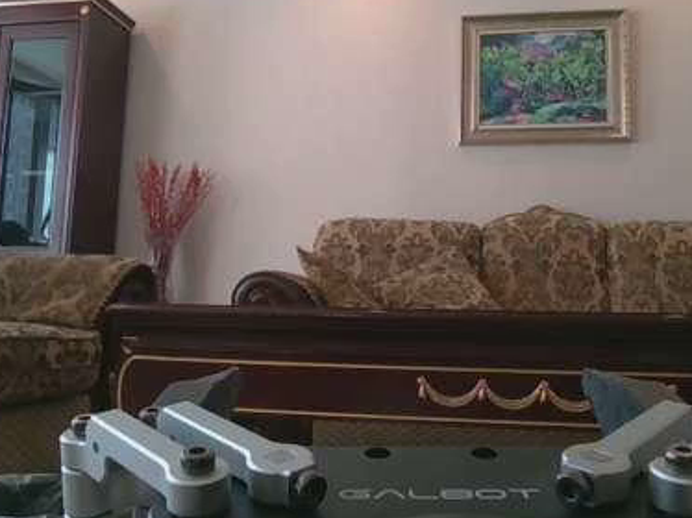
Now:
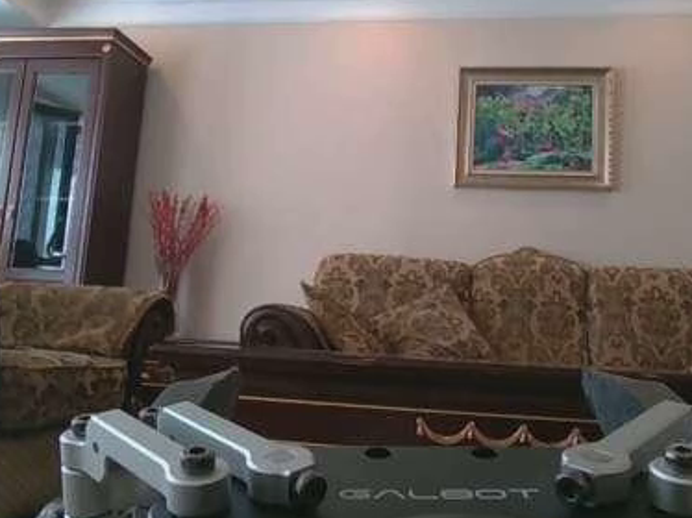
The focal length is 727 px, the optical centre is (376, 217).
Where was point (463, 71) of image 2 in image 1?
[465, 20]
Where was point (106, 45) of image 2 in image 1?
[84, 7]
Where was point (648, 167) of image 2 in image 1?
[669, 114]
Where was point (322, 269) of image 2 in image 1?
[321, 235]
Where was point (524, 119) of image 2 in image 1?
[532, 69]
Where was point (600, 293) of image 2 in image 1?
[621, 250]
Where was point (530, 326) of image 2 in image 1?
[546, 288]
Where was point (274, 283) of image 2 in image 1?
[272, 254]
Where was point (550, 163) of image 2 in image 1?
[562, 115]
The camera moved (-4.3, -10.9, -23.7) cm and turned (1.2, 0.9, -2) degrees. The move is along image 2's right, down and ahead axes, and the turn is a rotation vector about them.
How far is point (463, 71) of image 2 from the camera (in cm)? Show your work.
Match in image 1: (465, 20)
Lens distortion: small
Corrected for the turn = (465, 20) rotated by (-1.2, -0.9, 2) degrees = (459, 40)
Disparity in y = 40 − 71 = -31 px
Pixels from centre = 40 − 217 = -177 px
Depth = (focal length × move down − pixels from centre × move ahead) / disparity = (727 × (-10.9) − (-177) × (-23.7)) / (-31) = (-7924.3 − 4194.9) / (-31) = -12119.2 / (-31) = 390.9 cm
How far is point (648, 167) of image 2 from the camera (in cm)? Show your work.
Match in image 1: (669, 114)
Lens distortion: small
Corrected for the turn = (669, 114) rotated by (-1.2, -0.9, 2) degrees = (658, 140)
Disparity in y = 140 − 167 = -27 px
Pixels from centre = 140 − 217 = -77 px
Depth = (focal length × move down − pixels from centre × move ahead) / disparity = (727 × (-10.9) − (-77) × (-23.7)) / (-27) = (-7924.3 − 1824.9) / (-27) = -9749.2 / (-27) = 361.1 cm
